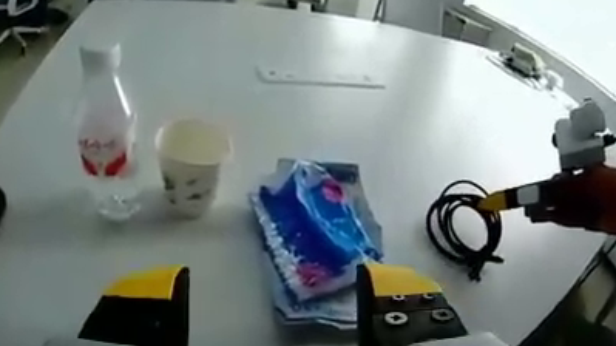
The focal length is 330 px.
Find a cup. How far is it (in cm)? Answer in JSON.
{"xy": [193, 147], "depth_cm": 32.2}
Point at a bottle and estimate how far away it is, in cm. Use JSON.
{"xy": [107, 121], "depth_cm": 23.4}
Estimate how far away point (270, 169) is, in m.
0.408
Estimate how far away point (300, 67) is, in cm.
70.4
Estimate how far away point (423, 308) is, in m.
0.079
